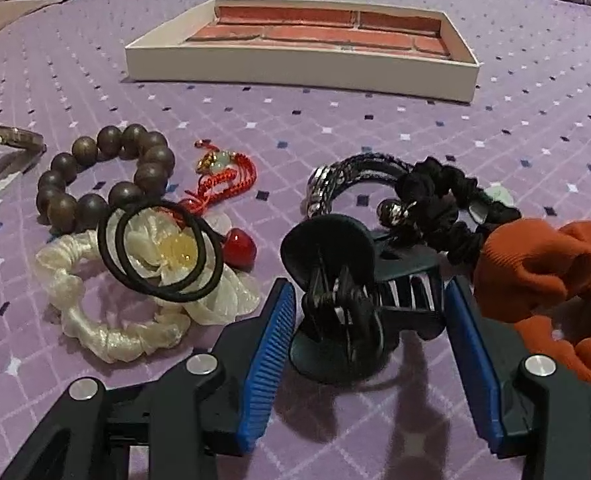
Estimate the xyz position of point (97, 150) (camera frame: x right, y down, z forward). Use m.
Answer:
(-0.136, -0.055, 0.249)

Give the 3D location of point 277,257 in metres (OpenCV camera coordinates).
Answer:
(-0.008, 0.008, 0.183)

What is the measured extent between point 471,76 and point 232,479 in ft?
1.079

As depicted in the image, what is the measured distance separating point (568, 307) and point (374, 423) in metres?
0.092

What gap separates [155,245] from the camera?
0.502 feet

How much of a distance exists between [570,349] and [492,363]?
0.167 feet

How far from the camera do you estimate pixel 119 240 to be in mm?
132

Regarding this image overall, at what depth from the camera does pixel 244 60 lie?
1.081 ft

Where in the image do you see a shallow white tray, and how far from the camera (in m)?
(301, 74), 0.329 m

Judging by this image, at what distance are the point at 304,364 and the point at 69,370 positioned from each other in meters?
0.099

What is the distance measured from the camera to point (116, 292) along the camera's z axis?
16.7 cm

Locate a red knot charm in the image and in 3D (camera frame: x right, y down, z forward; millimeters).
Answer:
(228, 177), at (-36, -33, 216)

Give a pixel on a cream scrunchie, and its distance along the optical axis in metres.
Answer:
(117,335), 0.138 metres

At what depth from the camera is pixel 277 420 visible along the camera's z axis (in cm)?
13.0

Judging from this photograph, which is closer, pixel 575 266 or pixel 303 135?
pixel 575 266

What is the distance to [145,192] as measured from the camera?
211 millimetres

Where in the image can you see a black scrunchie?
(446, 197)

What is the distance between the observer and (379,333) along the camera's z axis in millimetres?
105

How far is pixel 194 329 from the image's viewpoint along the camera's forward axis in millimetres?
153

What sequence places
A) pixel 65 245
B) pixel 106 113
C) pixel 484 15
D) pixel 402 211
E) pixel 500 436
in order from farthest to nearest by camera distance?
pixel 484 15
pixel 106 113
pixel 402 211
pixel 65 245
pixel 500 436

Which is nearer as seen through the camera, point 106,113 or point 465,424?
point 465,424

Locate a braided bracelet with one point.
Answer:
(360, 167)
